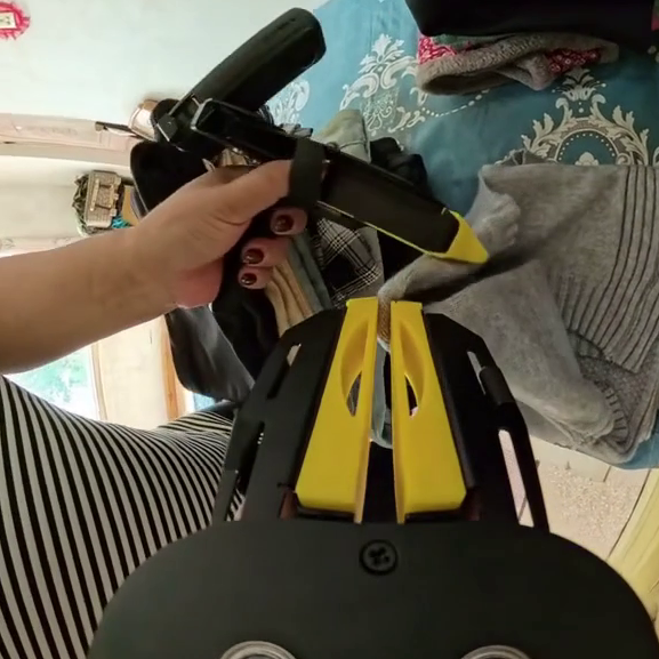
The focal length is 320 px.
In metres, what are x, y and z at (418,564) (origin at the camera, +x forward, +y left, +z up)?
(0.044, -0.013, -0.039)

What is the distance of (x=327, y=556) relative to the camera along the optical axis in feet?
0.16

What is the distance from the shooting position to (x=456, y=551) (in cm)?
4.5

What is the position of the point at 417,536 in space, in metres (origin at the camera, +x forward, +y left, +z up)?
(0.048, -0.014, -0.036)

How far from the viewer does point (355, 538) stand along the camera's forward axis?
1.95 inches

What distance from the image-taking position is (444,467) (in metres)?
0.06

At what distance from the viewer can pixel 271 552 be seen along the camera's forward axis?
4.9 cm

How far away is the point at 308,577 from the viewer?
4.5 centimetres

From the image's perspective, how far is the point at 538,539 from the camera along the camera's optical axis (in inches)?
1.68

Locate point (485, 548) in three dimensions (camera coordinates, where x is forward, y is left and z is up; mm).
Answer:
(44, -25, -38)

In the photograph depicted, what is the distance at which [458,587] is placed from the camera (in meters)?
0.04

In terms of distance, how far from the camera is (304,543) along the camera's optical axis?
0.05m
